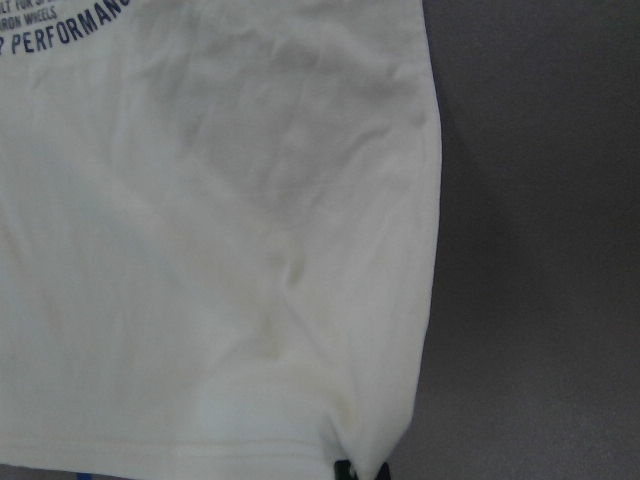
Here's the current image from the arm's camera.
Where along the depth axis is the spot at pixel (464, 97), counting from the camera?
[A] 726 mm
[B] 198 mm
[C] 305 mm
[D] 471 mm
[B]
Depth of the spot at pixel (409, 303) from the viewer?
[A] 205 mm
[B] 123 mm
[A]
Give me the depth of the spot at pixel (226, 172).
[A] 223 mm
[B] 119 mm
[A]
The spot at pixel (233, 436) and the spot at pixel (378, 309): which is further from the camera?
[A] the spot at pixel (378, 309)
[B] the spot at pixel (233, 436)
[B]
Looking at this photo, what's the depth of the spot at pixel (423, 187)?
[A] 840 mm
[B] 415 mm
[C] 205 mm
[C]
